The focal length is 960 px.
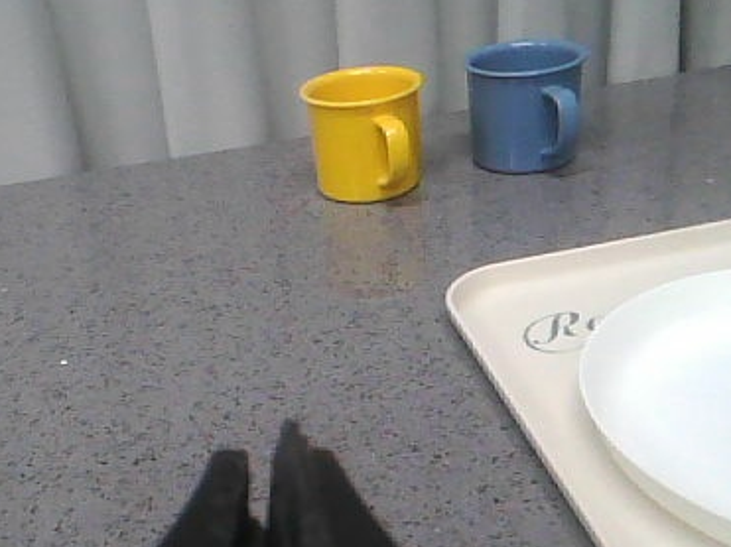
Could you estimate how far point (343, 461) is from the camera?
0.380 m

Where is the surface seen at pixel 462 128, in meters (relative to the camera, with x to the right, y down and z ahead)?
(0.071, -0.107, 0.727)

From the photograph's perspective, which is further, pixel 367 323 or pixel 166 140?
pixel 166 140

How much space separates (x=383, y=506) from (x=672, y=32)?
54.8 cm

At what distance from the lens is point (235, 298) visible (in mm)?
515

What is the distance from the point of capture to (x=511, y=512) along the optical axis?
0.349m

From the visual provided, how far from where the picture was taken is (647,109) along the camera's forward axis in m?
0.721

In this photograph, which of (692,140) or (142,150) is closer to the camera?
(692,140)

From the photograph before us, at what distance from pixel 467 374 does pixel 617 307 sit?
2.71 inches

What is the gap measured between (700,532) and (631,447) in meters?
0.047

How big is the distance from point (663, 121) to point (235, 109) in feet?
0.997

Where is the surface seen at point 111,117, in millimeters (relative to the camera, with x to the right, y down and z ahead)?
(-193, -119, 724)

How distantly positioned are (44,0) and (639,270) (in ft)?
1.464

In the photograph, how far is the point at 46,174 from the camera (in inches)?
28.06

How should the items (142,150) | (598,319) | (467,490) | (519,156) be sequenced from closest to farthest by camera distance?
1. (467,490)
2. (598,319)
3. (519,156)
4. (142,150)

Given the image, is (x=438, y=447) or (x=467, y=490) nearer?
(x=467, y=490)

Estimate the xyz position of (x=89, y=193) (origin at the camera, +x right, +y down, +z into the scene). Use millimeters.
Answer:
(-197, -57, 678)

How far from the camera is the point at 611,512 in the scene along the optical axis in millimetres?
343

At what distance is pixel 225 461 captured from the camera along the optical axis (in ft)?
0.398

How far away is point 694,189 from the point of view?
58.7 cm

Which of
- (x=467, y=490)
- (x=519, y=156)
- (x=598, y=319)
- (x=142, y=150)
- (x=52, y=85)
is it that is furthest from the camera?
(x=142, y=150)

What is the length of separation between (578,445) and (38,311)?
30.2 centimetres

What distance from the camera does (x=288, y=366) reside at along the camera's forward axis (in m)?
0.448
